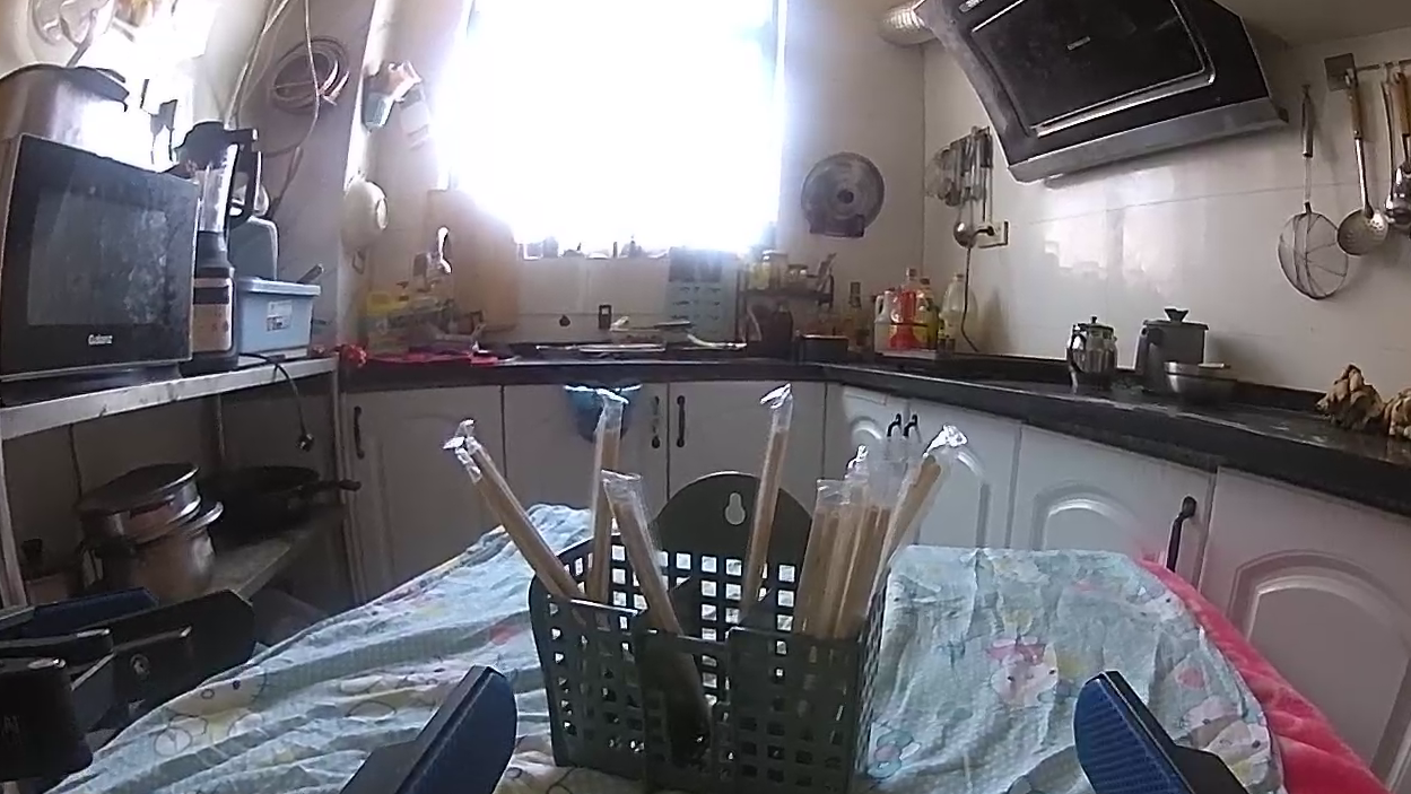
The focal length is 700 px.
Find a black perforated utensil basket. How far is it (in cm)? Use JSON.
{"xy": [778, 741], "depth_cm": 31.9}
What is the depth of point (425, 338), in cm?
175.9
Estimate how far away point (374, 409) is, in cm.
144.3
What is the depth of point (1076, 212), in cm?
159.8
